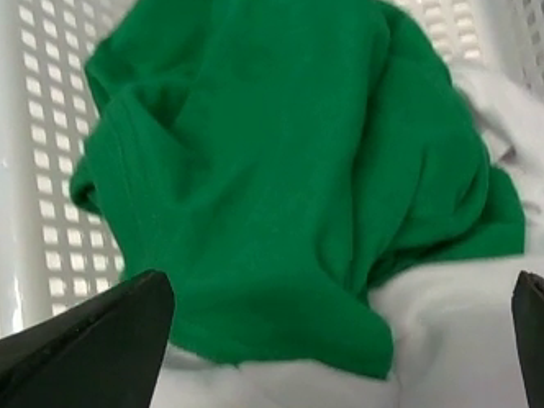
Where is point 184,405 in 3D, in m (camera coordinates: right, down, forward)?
(-0.026, 0.060, 0.195)

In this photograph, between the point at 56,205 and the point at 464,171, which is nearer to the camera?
the point at 464,171

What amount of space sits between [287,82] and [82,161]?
0.086 meters

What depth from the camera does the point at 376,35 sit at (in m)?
0.241

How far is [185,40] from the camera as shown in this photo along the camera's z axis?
304 millimetres

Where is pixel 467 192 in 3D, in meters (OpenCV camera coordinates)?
(0.071, -0.004, 0.228)

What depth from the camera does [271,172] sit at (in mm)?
219

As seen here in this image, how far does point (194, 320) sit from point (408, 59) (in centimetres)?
12.9

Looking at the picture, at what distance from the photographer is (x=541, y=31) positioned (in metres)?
0.299

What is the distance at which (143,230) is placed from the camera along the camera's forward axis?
0.748 feet

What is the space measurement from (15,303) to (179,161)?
0.080m

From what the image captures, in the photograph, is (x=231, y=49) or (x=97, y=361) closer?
(x=97, y=361)

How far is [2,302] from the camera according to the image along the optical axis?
248 mm

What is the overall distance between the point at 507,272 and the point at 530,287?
7.9 centimetres

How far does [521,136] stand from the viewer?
268 millimetres

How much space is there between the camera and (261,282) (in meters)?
0.195

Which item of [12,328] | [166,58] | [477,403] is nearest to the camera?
[477,403]

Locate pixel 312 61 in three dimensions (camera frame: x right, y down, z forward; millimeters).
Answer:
(15, -52, 237)

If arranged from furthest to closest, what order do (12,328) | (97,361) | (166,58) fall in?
(166,58), (12,328), (97,361)

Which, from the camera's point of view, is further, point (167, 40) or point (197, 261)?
point (167, 40)

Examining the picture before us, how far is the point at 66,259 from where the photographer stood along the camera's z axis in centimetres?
26.9

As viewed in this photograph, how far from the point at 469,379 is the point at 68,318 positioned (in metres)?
0.127

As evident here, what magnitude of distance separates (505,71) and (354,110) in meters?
0.152
